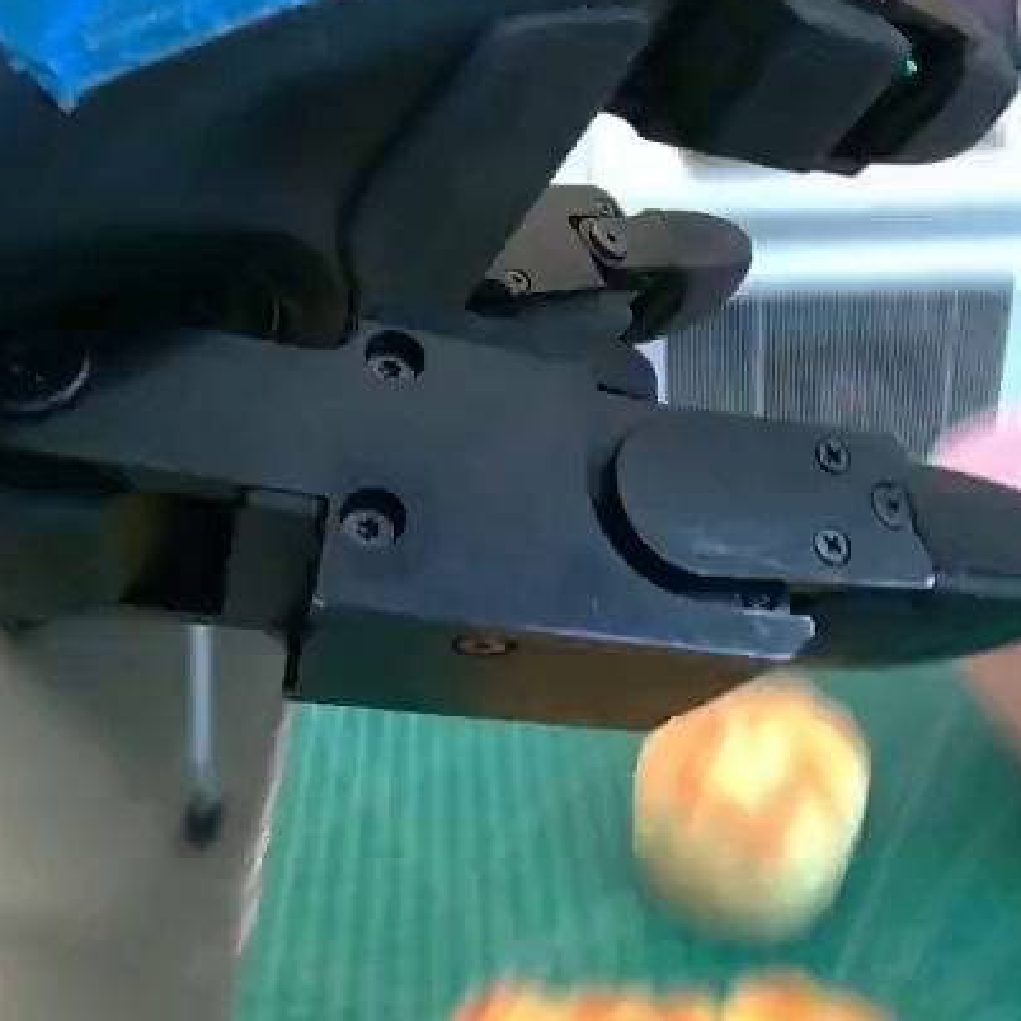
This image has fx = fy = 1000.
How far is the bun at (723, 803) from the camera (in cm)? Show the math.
Physical size ≈ 7.0 cm
Endpoints: (636, 795), (863, 816)
Size in the image = sqrt((863 - 636)^2 + (816 - 795)^2) = 228 px
Distance = focal length * physical size / size in the image = 1000 * 7.0 / 228 = 30.7 cm
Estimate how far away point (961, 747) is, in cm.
35.8
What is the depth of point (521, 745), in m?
0.373
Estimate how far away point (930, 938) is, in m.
0.295
